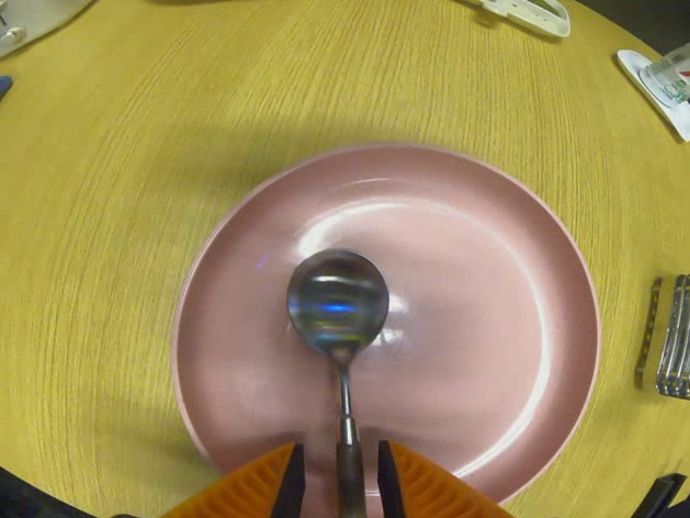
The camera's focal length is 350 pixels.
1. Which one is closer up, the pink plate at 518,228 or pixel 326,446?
pixel 326,446
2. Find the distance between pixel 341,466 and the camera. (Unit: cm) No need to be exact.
12 cm
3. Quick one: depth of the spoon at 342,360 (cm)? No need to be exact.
13 cm
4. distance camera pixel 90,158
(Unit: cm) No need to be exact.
15 cm
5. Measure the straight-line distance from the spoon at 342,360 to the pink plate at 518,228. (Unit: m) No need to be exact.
0.11 m
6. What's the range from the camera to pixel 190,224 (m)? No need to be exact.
0.15 m
